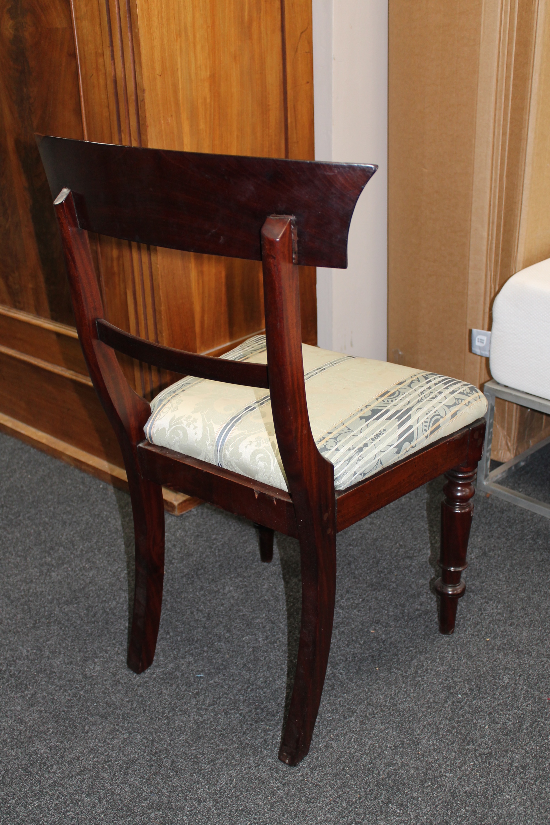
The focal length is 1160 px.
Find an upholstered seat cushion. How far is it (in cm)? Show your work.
Location: (335, 409)
Edges: (145, 426), (484, 407)
Apparent span = sqrt((484 - 145)^2 + (426 - 407)^2) = 340 px
Physical span ≈ 53.7 cm
Distance = focal length * physical span / apparent span = 1160 * 53.7 / 340 = 183.2 cm
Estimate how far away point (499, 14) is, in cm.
226.6
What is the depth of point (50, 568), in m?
2.394
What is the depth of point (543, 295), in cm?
229.0
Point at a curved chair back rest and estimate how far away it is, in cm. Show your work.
Location: (205, 197)
Edges: (49, 180), (351, 214)
Apparent span = sqrt((351 - 49)^2 + (214 - 180)^2) = 304 px
Physical span ≈ 40.1 cm
Distance = focal length * physical span / apparent span = 1160 * 40.1 / 304 = 153.0 cm
